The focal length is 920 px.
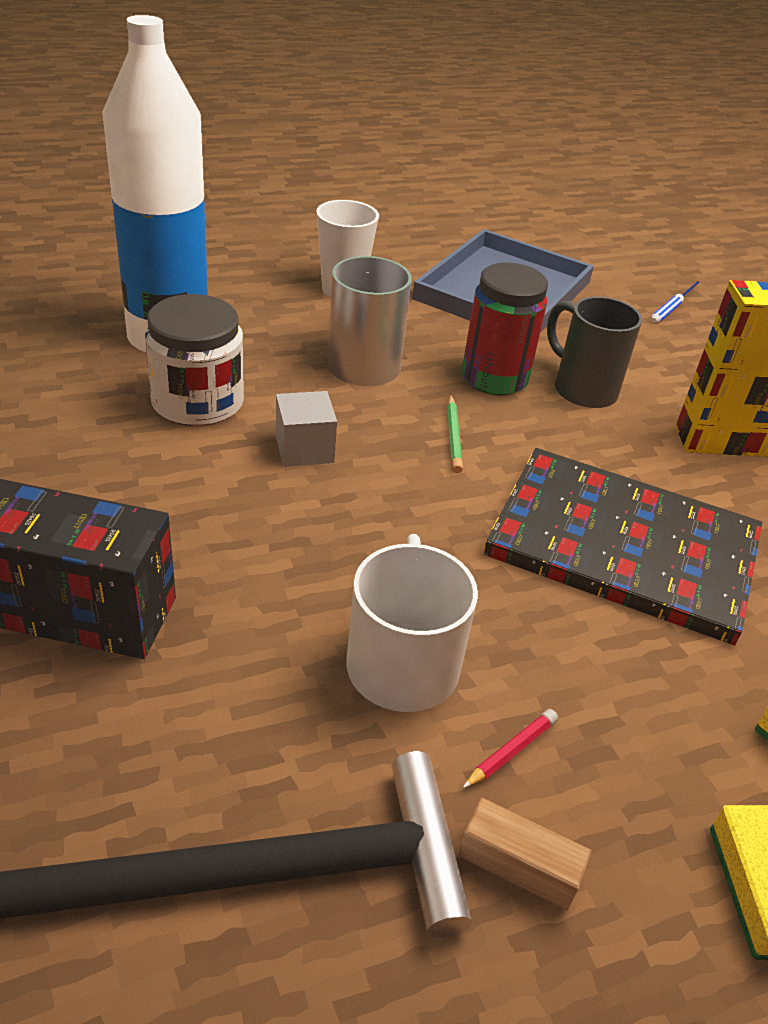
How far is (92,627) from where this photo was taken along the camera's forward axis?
65.9 centimetres

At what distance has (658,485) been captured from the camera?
0.880m

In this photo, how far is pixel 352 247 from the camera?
1040 millimetres

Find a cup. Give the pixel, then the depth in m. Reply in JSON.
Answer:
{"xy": [344, 236], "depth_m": 1.028}

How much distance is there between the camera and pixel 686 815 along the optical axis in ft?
2.024

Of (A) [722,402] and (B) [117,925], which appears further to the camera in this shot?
(A) [722,402]

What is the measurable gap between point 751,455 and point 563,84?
1.165 meters

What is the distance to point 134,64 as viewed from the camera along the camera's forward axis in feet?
2.638

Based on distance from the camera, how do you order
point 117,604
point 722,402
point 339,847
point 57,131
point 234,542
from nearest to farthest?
point 339,847 → point 117,604 → point 234,542 → point 722,402 → point 57,131

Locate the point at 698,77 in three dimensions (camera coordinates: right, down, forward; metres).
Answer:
(0.654, -0.904, 1.915)

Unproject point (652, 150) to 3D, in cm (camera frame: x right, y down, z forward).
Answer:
(45.7, -61.5, 156.5)

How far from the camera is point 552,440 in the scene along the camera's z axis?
919mm

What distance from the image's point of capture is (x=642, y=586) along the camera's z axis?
0.752 meters

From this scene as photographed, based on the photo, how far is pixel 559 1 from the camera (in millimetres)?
2303

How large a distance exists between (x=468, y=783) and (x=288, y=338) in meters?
0.573

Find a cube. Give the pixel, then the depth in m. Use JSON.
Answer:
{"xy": [305, 428], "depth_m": 0.827}

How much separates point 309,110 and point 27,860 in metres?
1.347

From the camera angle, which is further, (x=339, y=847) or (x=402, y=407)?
(x=402, y=407)

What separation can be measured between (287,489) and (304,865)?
36.6 centimetres
